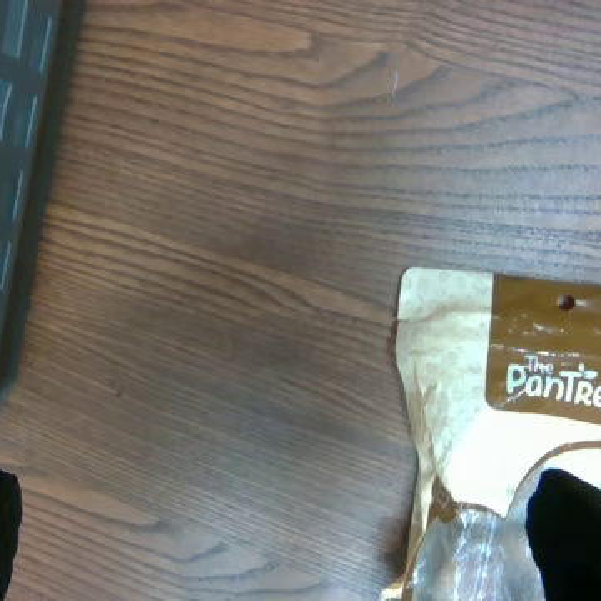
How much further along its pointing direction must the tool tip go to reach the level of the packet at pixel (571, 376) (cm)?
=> 13.6 cm
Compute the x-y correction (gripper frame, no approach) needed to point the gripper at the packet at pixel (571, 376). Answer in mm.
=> 139 mm to the right; 67 mm down
